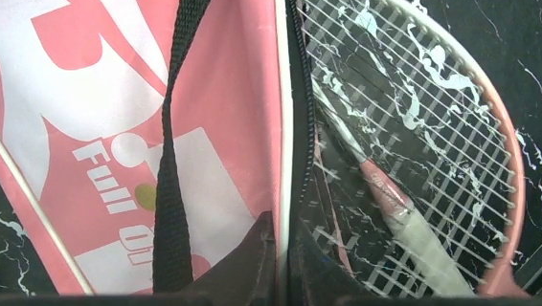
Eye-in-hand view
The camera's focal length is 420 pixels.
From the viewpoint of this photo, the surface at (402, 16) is 11.6 inches away.
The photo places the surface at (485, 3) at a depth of 12.2 inches.
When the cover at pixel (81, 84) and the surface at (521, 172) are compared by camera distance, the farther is the surface at (521, 172).
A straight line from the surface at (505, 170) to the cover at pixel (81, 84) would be 12.5 inches long.
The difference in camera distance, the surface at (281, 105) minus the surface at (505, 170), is -8.5 inches.
